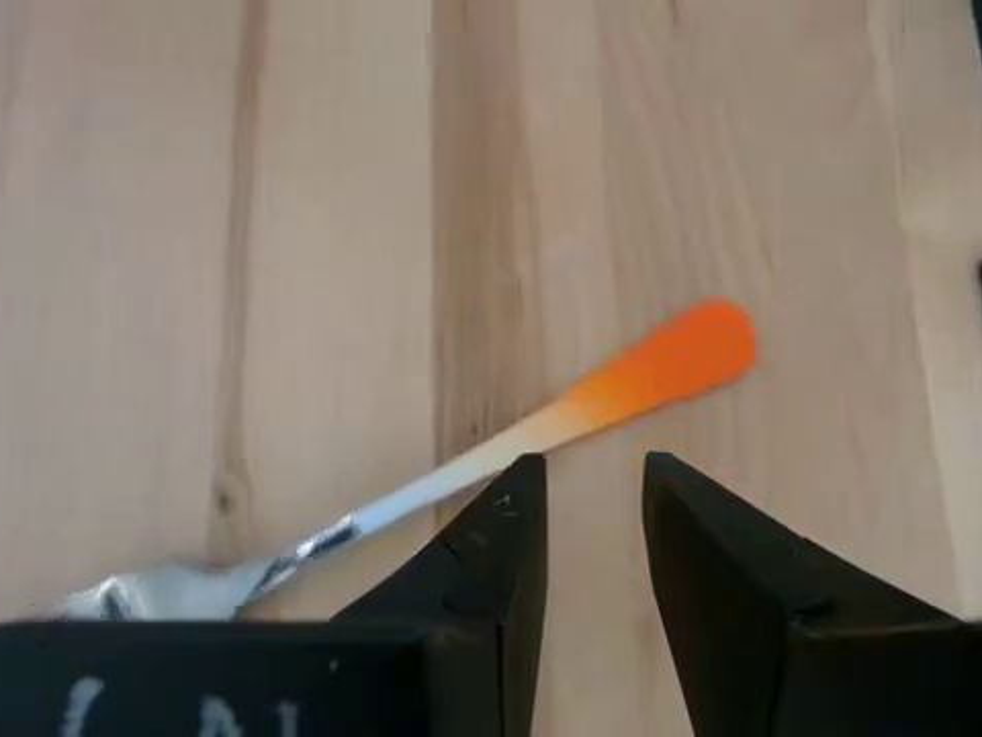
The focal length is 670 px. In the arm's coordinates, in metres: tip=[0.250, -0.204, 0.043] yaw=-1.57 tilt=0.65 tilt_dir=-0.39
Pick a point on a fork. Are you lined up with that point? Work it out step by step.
Fork: pixel (530, 432)
Spot straight below the gripper: (506, 508)
Error right in the picture: about 0.006 m
Error up in the picture: about 0.018 m
Picture right, in the arm's axes = (cos(yaw), sin(yaw)) = (cos(-1.57), sin(-1.57)) = (0.001, -1.000)
Picture up, in the arm's axes = (-sin(yaw), cos(yaw)) = (1.000, 0.001)
Move = error right * picture right + error up * picture up = 0.006 * (0.001, -1.000) + 0.018 * (1.000, 0.001) = (0.018, -0.006) m
Goal = tip + move = (0.250, -0.204) + (0.018, -0.006) = (0.268, -0.210) m
Distance to move = sqrt(0.018^2 + (-0.006)^2) = 0.019 m
Lined up (within 0.02 m)? 0.019 < 0.02, so yes
